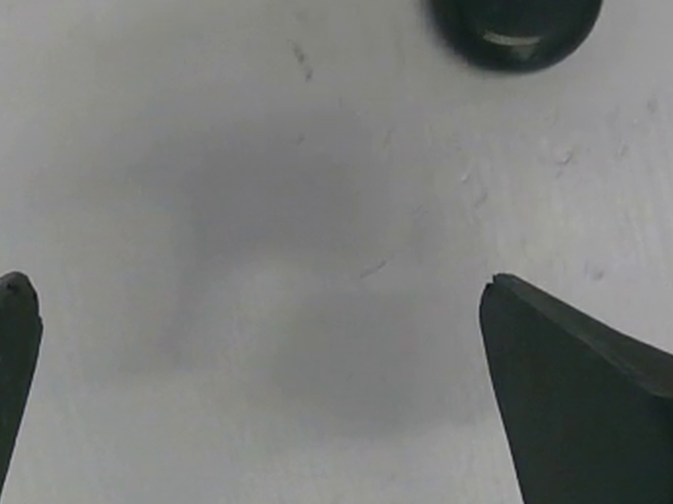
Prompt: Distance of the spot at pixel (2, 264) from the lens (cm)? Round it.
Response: 24cm.

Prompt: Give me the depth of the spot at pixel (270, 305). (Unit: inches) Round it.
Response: 10in.

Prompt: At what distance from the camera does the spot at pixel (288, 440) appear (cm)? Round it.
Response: 25cm.

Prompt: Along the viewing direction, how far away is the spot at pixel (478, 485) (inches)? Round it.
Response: 10in.

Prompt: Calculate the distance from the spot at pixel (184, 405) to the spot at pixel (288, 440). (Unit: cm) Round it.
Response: 4cm.

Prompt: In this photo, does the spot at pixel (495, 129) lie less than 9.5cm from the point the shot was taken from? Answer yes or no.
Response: No.

